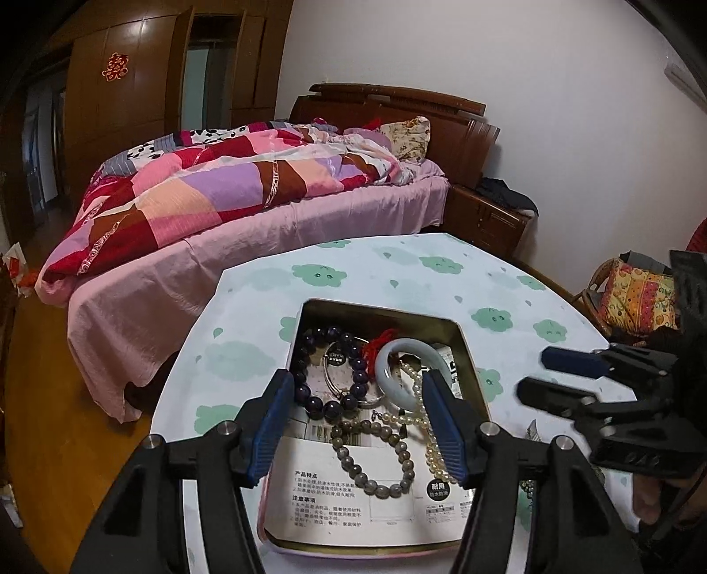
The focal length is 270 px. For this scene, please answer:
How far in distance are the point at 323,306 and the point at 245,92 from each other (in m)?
3.402

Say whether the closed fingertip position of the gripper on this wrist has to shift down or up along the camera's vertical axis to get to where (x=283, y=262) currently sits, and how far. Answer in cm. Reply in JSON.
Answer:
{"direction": "up", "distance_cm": 8.9}

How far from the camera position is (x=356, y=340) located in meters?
0.253

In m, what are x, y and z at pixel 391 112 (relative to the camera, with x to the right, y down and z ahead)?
(0.261, -1.437, 1.653)

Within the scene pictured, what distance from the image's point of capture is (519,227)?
1.300 metres

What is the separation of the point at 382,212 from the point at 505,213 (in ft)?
2.534

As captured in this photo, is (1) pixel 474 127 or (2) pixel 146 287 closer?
(2) pixel 146 287

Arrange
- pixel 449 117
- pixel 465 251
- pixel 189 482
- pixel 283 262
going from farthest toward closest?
pixel 449 117
pixel 465 251
pixel 283 262
pixel 189 482

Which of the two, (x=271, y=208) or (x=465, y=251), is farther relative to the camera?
(x=271, y=208)

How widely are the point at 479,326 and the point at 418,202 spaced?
1186 mm

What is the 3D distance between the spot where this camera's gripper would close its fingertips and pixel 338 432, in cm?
8.4

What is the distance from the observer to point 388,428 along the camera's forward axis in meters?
0.191

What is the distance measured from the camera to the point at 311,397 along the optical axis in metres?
0.196

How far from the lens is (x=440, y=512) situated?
0.479 feet

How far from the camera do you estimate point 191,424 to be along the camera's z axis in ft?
0.537

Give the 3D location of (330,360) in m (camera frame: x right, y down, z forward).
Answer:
(-0.023, 0.051, 0.242)

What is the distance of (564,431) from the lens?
204mm

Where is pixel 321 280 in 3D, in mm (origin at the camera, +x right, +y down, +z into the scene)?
(-42, -29, 325)

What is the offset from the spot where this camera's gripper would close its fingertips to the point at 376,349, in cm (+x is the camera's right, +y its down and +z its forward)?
(1.8, 0.5, 10.9)

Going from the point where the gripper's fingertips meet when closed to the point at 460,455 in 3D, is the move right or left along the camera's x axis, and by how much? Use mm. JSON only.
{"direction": "right", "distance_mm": 31}

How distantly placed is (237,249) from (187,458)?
74.6 cm

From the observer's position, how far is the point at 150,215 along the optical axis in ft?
1.800

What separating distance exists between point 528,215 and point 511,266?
1.283 meters

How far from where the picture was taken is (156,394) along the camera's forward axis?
0.699 m

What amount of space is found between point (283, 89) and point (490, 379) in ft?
12.049

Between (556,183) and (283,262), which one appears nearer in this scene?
(283,262)

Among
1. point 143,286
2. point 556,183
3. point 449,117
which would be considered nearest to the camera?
point 143,286
